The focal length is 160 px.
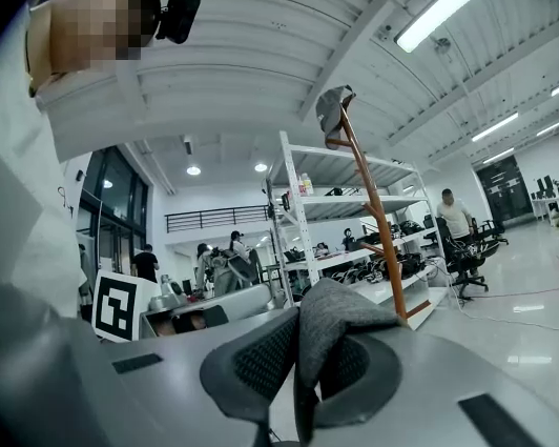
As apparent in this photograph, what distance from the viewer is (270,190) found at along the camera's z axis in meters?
1.536

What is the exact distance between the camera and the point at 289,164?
3.368ft

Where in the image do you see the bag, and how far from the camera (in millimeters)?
(328,317), 81 millimeters

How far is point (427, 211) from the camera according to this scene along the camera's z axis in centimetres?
380.1

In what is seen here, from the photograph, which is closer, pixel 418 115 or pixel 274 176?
pixel 274 176

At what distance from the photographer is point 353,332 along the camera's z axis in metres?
0.066

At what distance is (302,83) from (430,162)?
397.7 centimetres

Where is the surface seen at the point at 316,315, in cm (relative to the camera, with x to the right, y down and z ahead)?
(2.2, 5.8, 9.0)

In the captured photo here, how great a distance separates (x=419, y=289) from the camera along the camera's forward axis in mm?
1737

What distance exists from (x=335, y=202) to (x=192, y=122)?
73.24 inches

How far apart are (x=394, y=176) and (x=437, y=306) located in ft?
6.188

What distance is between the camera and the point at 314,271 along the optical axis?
0.880 m

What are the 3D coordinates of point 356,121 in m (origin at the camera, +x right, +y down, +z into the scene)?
(1.157, -1.621, 2.068)

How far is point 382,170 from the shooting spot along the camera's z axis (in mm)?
1602

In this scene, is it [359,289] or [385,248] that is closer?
[385,248]

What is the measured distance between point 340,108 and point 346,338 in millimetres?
691

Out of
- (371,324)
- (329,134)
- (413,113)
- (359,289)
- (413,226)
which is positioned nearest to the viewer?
(371,324)

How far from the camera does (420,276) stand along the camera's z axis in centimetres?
114.6
